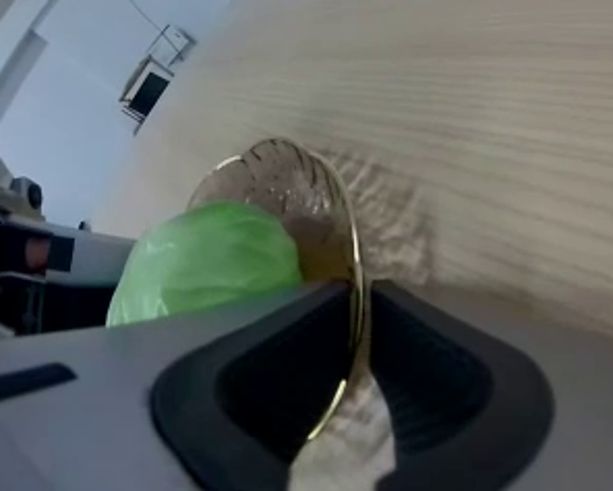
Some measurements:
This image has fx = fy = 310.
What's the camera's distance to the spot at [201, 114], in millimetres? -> The spot at [201, 114] sits about 345 millimetres away.
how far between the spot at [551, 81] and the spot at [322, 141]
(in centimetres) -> Close to 13.2 centimetres.
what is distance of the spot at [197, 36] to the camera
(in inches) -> Maybe 73.3 inches.
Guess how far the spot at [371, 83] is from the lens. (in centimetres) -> Depth: 17.0 centimetres.
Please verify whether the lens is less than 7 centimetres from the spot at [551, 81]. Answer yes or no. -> no
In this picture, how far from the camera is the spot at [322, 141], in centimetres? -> It's 18.6 centimetres away.
